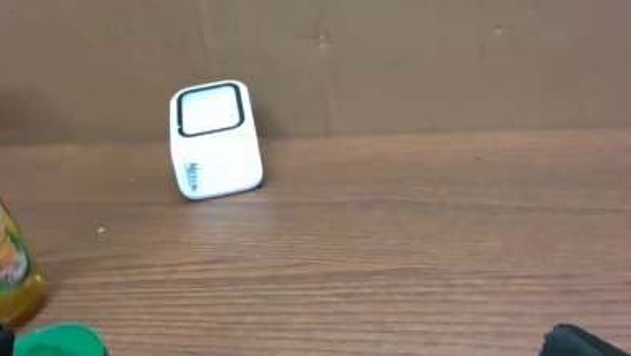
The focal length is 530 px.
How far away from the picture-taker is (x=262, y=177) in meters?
0.576

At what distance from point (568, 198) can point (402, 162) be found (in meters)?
0.166

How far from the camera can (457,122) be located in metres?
0.611

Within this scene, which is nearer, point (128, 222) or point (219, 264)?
point (219, 264)

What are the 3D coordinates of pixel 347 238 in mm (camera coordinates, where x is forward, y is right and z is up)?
(455, 26, -52)

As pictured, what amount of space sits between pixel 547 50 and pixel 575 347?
0.528 metres

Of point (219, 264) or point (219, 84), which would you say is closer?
point (219, 264)

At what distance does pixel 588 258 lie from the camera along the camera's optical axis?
393 mm

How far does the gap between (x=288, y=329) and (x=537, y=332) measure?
0.525 feet

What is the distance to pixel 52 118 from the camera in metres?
0.768

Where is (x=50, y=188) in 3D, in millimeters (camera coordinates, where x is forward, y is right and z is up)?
(629, -325, -13)

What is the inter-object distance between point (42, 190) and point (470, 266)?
50.6cm

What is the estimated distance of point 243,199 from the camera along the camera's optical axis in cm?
53.8

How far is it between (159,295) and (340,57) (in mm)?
339

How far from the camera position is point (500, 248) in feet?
1.362

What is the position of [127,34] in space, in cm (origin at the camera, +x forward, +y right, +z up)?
(66.6, -24.6, 18.7)

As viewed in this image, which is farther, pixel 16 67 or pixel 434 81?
pixel 16 67

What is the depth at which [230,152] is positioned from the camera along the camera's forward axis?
532 millimetres

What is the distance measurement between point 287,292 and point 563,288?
0.635ft

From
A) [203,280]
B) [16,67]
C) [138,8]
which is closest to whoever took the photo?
[203,280]

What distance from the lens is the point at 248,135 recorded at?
1.764 feet

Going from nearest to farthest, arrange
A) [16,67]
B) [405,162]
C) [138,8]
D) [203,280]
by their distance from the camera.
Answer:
[203,280], [405,162], [138,8], [16,67]

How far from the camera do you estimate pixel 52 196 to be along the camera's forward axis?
60.9cm
